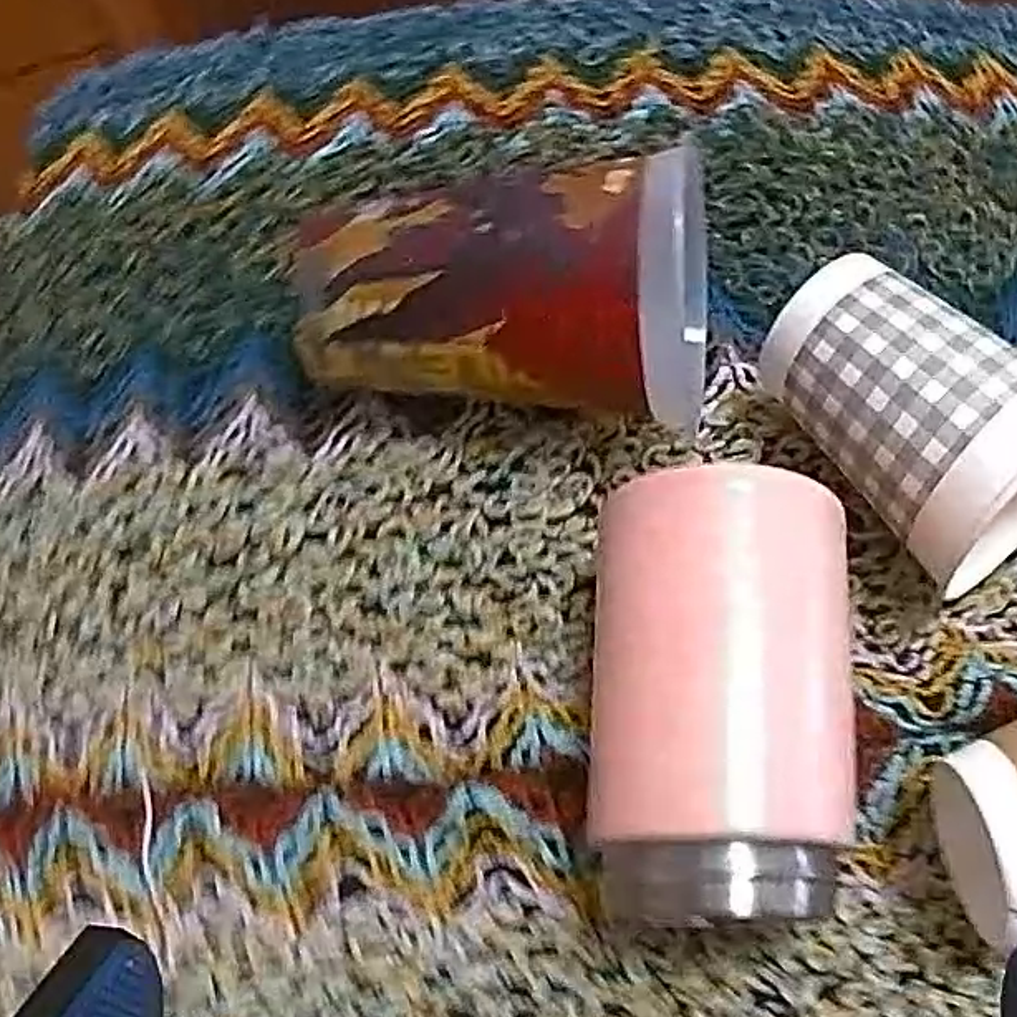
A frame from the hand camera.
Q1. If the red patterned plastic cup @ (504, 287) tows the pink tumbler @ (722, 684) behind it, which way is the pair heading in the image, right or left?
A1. left

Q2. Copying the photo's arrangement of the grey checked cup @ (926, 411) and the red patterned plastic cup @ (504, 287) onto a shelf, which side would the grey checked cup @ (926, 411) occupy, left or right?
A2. right

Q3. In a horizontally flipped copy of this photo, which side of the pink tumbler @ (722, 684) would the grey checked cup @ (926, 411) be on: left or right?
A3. left

